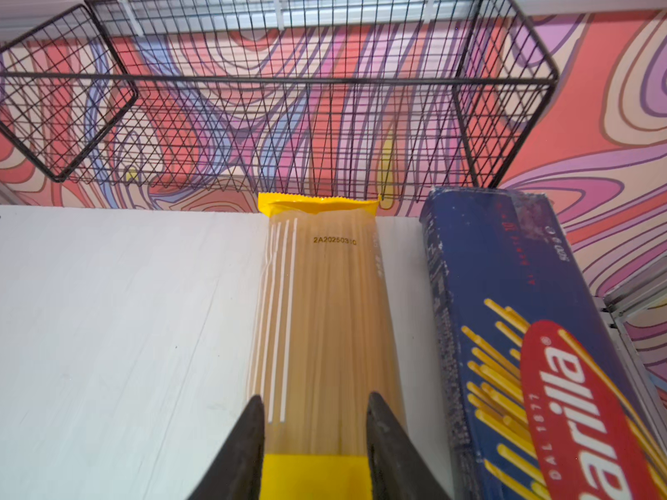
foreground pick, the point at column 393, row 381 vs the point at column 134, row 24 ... point at column 393, row 381
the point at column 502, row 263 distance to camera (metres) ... 0.152
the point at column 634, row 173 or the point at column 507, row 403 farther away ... point at column 634, row 173
